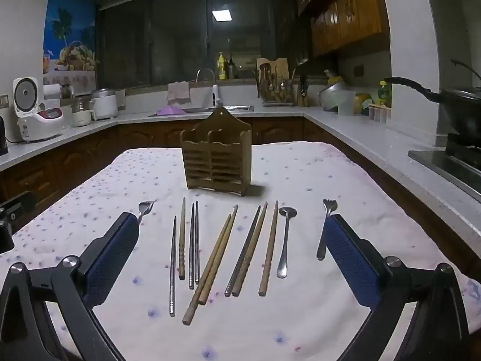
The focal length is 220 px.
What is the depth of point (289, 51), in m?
1.958
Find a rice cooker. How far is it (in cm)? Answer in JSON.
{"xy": [103, 100], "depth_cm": 171.0}
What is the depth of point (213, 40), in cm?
203.2
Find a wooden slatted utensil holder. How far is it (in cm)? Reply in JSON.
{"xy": [216, 149], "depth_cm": 46.4}
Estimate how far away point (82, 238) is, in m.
0.310
